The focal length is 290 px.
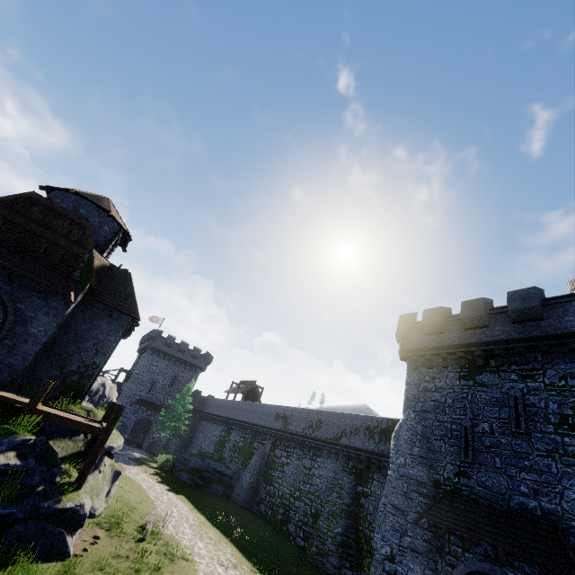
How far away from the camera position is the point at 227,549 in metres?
16.4

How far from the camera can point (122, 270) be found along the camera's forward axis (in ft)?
68.6

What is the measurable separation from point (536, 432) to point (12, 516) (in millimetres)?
20305

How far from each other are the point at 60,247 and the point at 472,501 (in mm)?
24180

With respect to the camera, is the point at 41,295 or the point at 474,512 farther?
the point at 41,295

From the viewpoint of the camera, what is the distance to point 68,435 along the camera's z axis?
14.1 m

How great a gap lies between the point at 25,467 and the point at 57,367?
310 inches

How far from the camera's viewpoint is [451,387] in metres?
17.0

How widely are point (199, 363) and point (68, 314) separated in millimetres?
38598

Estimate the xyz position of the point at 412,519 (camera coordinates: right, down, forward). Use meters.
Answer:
(6.34, 11.75, 14.55)

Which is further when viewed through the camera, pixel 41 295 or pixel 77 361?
pixel 77 361

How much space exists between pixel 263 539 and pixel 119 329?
58.3ft

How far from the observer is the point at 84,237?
16.2 metres

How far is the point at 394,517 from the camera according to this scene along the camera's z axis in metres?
15.0

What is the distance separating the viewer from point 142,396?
46031 mm

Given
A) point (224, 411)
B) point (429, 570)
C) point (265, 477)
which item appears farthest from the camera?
point (224, 411)

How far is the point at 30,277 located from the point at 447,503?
22.9m

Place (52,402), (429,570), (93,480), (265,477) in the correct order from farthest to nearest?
(265,477) > (52,402) > (93,480) > (429,570)

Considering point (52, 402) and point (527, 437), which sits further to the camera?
point (52, 402)

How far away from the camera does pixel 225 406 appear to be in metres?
45.4

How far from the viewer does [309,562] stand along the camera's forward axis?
1919 centimetres

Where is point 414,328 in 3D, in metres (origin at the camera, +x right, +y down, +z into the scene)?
(9.13, 2.93, 20.64)

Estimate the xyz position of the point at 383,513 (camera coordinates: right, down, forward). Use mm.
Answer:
(5166, 12200, 15523)
